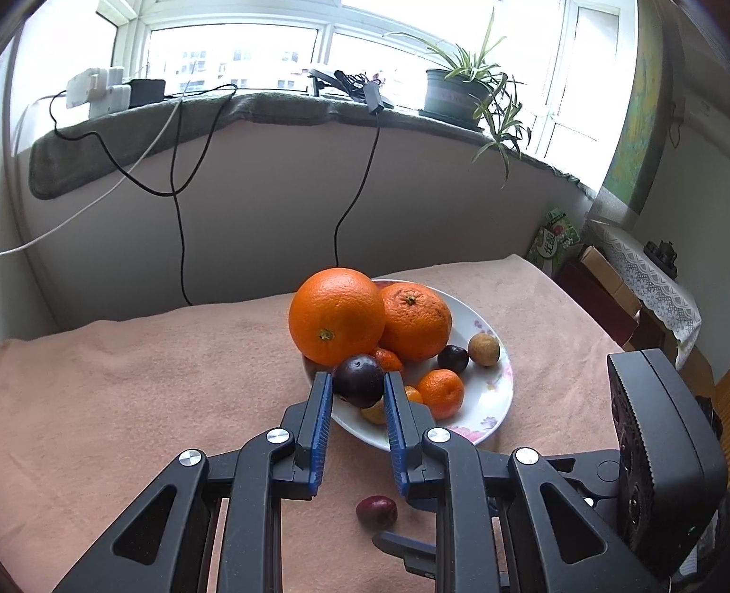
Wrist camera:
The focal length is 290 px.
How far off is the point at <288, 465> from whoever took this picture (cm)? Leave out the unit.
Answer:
7.0
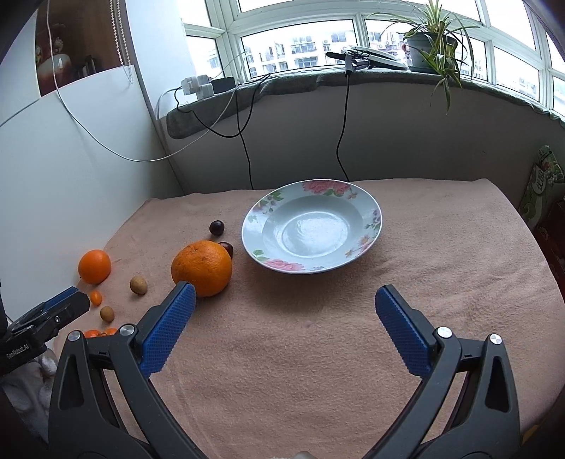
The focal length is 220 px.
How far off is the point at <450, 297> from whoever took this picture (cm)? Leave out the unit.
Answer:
17.0
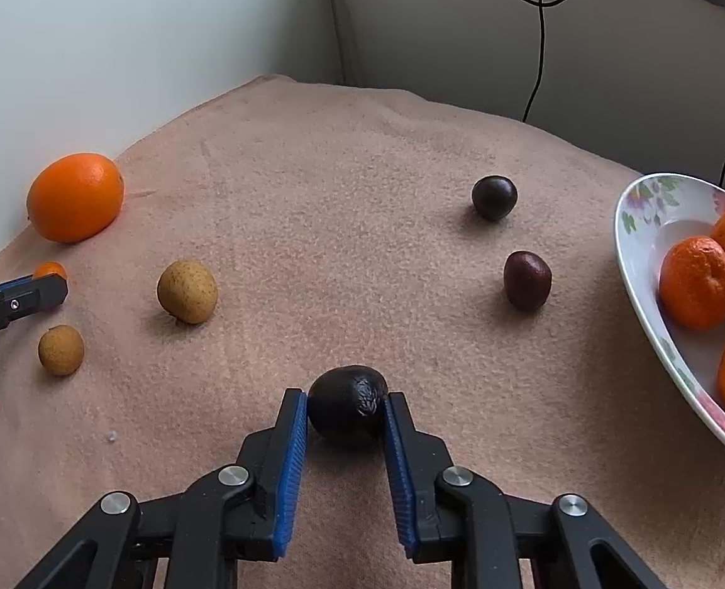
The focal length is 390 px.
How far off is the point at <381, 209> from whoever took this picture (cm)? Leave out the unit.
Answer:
20.3
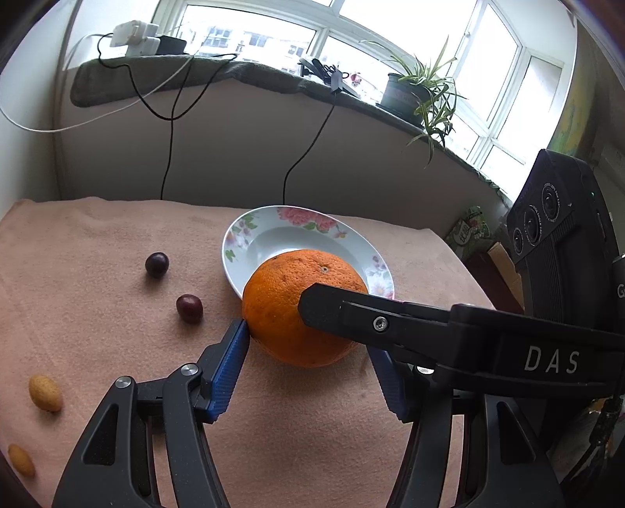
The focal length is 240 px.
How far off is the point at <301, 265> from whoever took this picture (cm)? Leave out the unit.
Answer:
12.6
